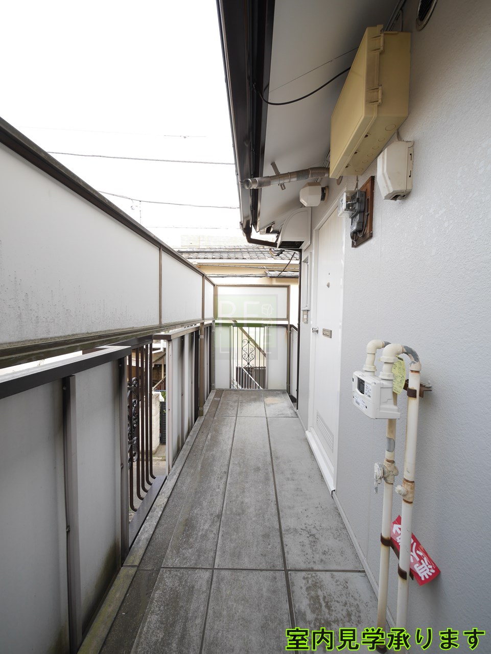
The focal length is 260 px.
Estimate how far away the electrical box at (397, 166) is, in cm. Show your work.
Edges: (396, 140), (394, 200)
True size ≈ 22.1 cm
Apparent size = √((396 - 394)² + (200 - 140)²) = 60 px
Distance from the camera = focal length · true size / apparent size = 260 · 22.1 / 60 = 95.8 cm
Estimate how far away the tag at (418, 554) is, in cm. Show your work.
Edges: (391, 522), (433, 580)
True size ≈ 23.4 cm
Apparent size = √((433 - 391)² + (580 - 522)²) = 72 px
Distance from the camera = focal length · true size / apparent size = 260 · 23.4 / 72 = 84.5 cm
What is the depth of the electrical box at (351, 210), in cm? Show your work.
Edges: (353, 190), (351, 235)
True size ≈ 22.7 cm
Apparent size = √((353 - 351)² + (235 - 190)²) = 45 px
Distance from the camera = focal length · true size / apparent size = 260 · 22.7 / 45 = 131.2 cm
